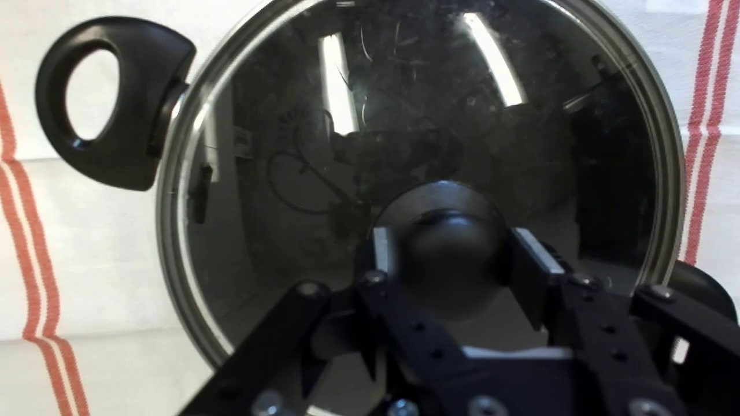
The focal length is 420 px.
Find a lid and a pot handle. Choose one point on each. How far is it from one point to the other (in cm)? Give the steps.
Lid: at (363, 99), depth ~ 19.7 cm
Pot handle: at (117, 158), depth ~ 20.6 cm
Difference across the image ~ 12.3 cm
Depth difference = 20.6 - 19.7 = 0.9 cm
Total distance = sqrt(difference across the image**2 + depth difference**2) = sqrt(12.3**2 + 0.9**2) = 12.3 cm
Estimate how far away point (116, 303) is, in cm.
34.1
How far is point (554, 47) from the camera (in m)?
0.196
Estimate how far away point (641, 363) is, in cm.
8.6
